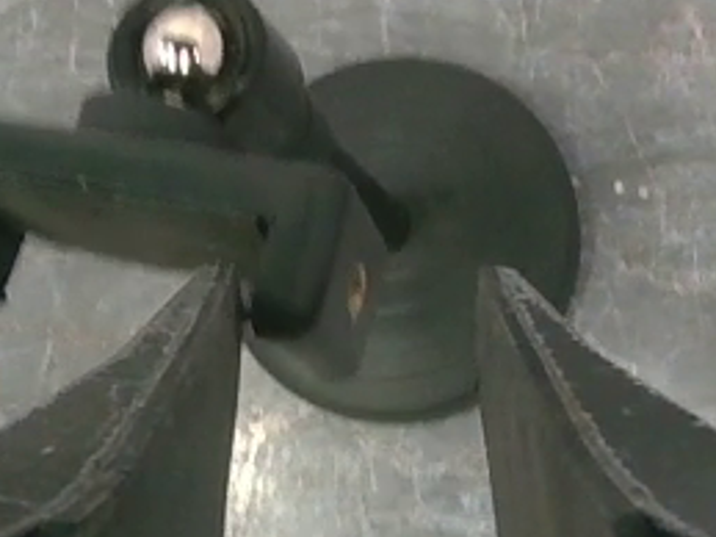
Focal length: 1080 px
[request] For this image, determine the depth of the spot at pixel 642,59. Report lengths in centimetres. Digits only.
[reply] 33.0
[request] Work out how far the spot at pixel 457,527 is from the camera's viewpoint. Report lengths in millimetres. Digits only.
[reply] 322
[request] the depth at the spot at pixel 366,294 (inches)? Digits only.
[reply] 6.8
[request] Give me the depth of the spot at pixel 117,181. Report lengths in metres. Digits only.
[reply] 0.153
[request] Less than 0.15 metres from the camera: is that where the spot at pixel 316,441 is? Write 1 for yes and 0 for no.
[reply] 0
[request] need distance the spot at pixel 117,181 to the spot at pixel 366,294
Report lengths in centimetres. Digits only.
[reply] 4.3
